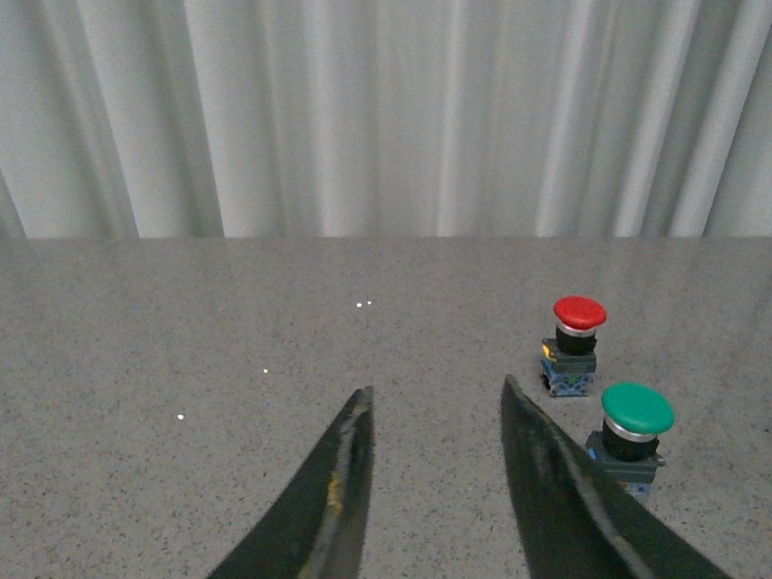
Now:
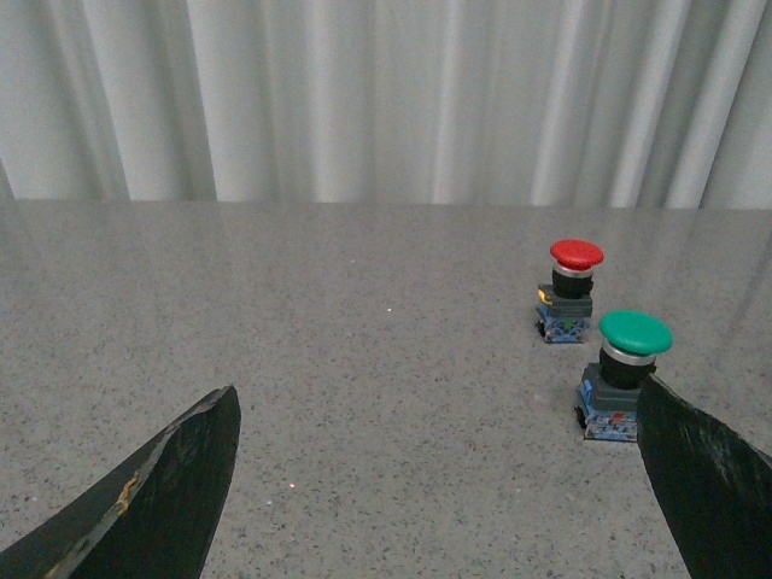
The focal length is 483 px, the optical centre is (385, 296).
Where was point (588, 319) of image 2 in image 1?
[592, 374]
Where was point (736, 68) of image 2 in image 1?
[737, 101]
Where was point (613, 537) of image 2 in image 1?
out of view
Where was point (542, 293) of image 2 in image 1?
[546, 349]
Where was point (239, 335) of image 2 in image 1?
[249, 393]
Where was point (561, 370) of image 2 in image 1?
[566, 428]
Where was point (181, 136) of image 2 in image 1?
[188, 175]
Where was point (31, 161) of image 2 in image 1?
[43, 202]
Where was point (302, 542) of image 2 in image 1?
out of view
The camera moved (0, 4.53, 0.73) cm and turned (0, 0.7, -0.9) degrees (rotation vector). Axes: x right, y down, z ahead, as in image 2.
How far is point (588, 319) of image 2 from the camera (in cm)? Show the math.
In image 1: (592, 374)
Lens distortion: small
With the camera's turn undone = (592, 374) rotated by (0, -0.7, 0.9) degrees = (584, 377)
Parallax in y = 377 − 319 = 58 px
Pixels from centre = 377 − 296 = 81 px
Depth = (focal length × move down − pixels from centre × move ahead) / parallax = (483 × 4.53 − 81 × 0.73) / 58 = (2187.99 − 59.13) / 58 = 2128.86 / 58 = 36.7 cm
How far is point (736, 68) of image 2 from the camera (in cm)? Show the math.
In image 1: (737, 101)
Lens distortion: small
With the camera's turn undone = (737, 101) rotated by (0, -0.7, 0.9) degrees = (731, 108)
Parallax in y = 108 − 68 = 40 px
Pixels from centre = 108 − 296 = -188 px
Depth = (focal length × move down − pixels from centre × move ahead) / parallax = (483 × 4.53 − (-188) × 0.73) / 40 = (2187.99 − (-137.24)) / 40 = 2325.23 / 40 = 58.1 cm
